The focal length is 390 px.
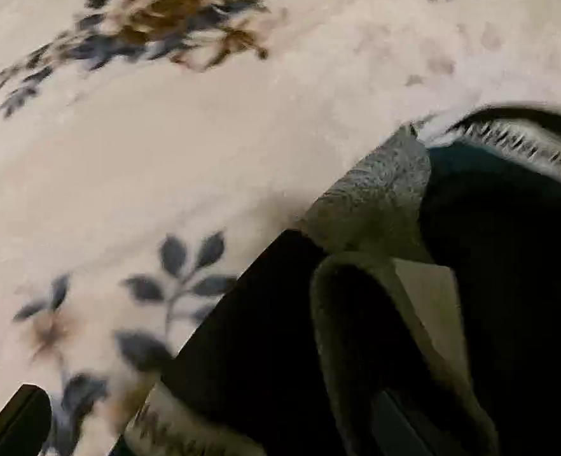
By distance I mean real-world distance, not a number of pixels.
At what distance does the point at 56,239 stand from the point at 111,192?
39mm

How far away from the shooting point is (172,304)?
0.168 meters

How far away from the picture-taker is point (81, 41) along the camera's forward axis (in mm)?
246

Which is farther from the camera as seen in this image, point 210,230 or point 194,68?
point 194,68

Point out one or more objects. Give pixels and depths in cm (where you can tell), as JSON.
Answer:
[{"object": "garment", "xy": [257, 369]}, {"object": "floral blanket", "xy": [92, 159], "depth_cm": 20.1}]

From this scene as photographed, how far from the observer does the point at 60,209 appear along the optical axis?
18.9 cm

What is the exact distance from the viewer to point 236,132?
205 millimetres

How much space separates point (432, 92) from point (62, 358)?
24.9cm

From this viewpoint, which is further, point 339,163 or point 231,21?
point 231,21

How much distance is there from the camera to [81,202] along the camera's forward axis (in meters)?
0.190

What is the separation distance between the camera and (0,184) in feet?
0.648

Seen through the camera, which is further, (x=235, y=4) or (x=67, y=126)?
(x=235, y=4)

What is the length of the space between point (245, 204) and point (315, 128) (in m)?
0.058

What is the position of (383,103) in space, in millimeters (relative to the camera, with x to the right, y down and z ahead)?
(60, -71, 212)

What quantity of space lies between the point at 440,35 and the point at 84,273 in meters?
0.271

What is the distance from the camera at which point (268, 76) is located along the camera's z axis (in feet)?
0.724

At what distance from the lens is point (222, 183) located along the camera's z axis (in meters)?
0.193

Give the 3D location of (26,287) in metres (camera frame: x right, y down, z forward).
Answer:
(-0.131, 0.029, 0.171)
